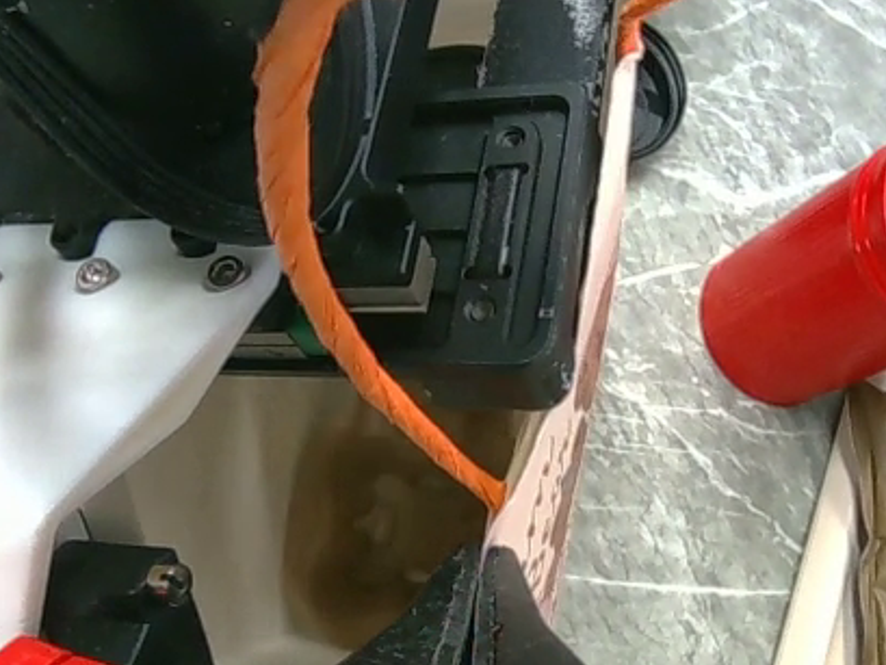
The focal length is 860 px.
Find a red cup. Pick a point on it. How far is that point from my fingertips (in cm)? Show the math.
Where the fingertips would meet: pixel (481, 562), depth ~ 14.9 cm
Red cup: pixel (815, 308), depth ~ 43.6 cm
Ahead = object depth - fingertip depth = 43.6 - 14.9 = 28.7 cm
Right of the fingertips ~ 16.1 cm
Down from the fingertips ~ -9.4 cm
Straight-line distance = sqrt(ahead**2 + right**2 + down**2) = sqrt(28.7**2 + 16.1**2 + (-9.4)**2) = 34.2 cm
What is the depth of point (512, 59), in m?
0.142
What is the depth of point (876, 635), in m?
0.469
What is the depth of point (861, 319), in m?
0.418
